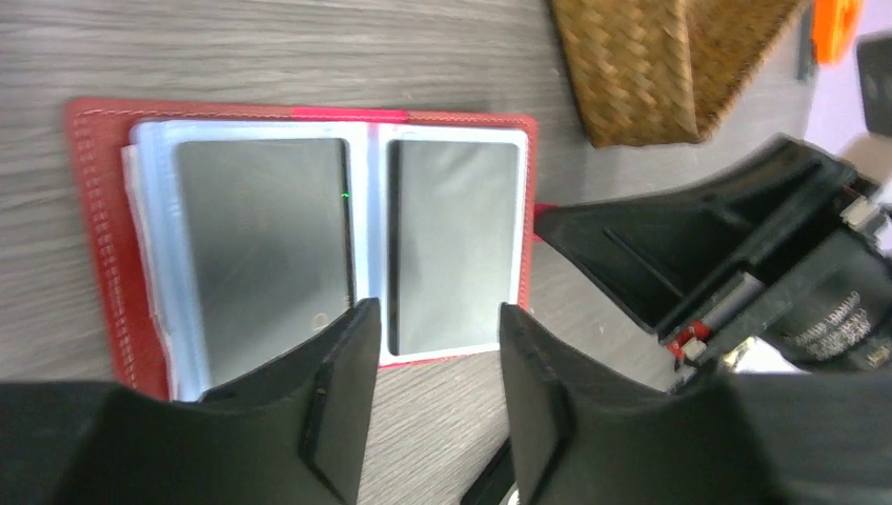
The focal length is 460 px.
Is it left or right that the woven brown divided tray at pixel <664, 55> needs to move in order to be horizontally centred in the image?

left

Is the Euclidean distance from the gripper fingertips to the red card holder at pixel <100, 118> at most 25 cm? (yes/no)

Yes.

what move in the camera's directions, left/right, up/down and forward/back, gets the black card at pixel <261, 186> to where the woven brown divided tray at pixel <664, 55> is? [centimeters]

15.2 to the right, then 6.6 up, then 5.6 forward

